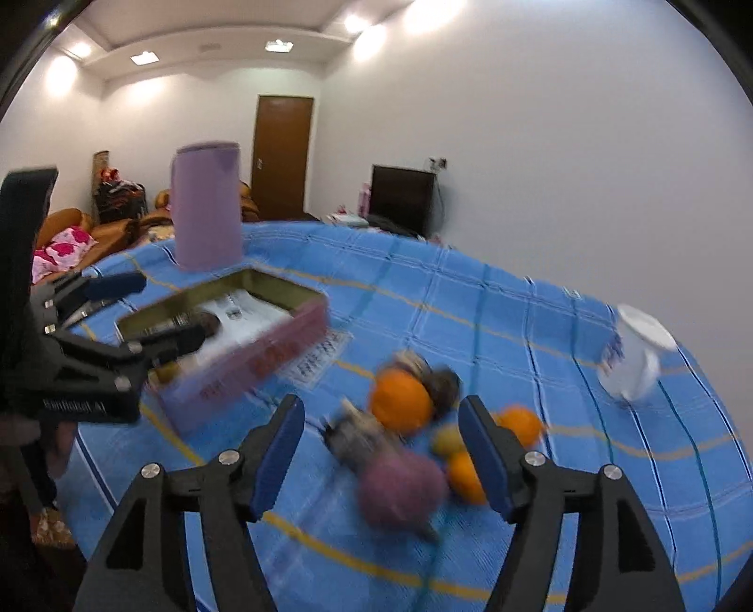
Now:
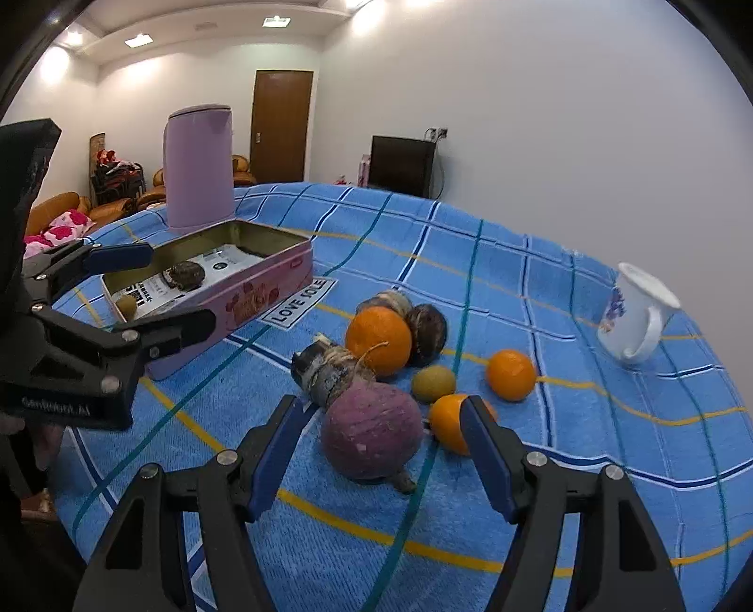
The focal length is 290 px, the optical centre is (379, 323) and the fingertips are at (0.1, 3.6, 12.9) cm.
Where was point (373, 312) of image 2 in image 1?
[395, 377]
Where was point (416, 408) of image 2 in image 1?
[437, 466]
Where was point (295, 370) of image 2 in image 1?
[327, 438]
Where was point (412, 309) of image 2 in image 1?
[430, 372]
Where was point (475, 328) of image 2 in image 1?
[484, 383]
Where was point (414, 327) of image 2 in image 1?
[433, 391]
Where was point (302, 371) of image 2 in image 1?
[332, 436]
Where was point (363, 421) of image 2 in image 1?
[391, 480]
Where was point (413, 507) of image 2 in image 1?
[438, 553]
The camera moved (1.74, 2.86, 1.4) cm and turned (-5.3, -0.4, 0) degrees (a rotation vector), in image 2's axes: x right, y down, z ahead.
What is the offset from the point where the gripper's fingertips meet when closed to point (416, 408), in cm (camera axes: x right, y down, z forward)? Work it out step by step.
Match in image 1: (437, 466)
Lens distortion: too large to triangulate
Depth by eye ~ 13.2 cm
Right of the camera = (x - centre x) * depth / focal length = (416 - 379) * 13.2 / 290 = 1.7 cm
Down from the camera = (y - centre y) * depth / focal length = (408 - 323) * 13.2 / 290 = 3.9 cm
From the fingertips = (right, down, depth) - fingertips = (1.7, 3.9, 13.2) - (0.1, 3.6, 12.9) = (1.6, 0.3, 0.3) cm
Between the fingers? yes
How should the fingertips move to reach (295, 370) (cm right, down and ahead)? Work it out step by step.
Match in image 1: (327, 438)
Lens distortion: too large to triangulate
Depth by eye ~ 16.6 cm
Right of the camera ~ -5.0 cm
Down from the camera ~ 2.8 cm
From the fingertips = (right, down, depth) - fingertips = (-5.0, 2.8, 16.6) - (0.1, 3.6, 12.9) = (-5.1, -0.8, 3.7) cm
Between the fingers? no
